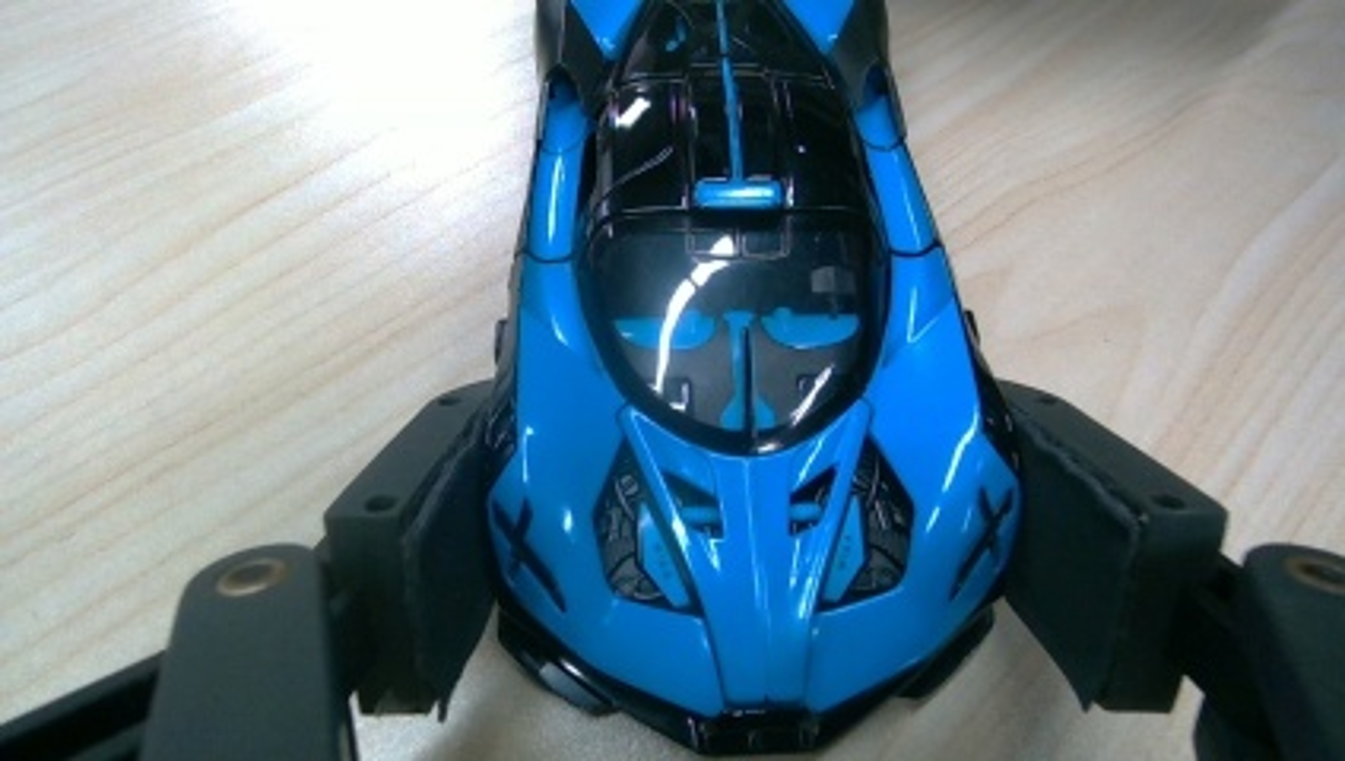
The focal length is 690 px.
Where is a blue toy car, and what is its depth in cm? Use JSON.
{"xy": [753, 499], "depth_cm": 7.4}
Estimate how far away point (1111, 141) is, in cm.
15.0
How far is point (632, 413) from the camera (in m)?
0.078
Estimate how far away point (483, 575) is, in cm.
8.1
